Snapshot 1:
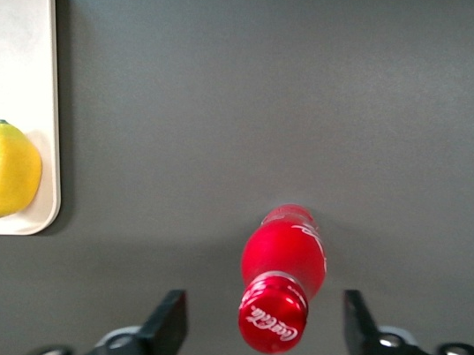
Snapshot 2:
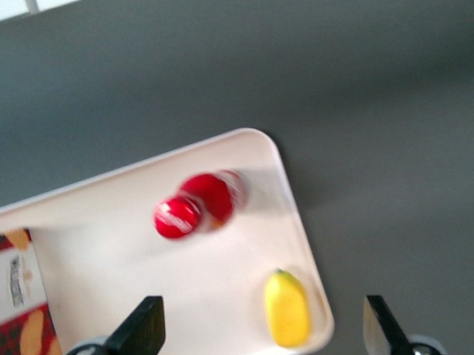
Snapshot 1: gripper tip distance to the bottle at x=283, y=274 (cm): 2.4
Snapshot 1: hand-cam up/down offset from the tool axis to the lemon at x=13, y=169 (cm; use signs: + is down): -5.0
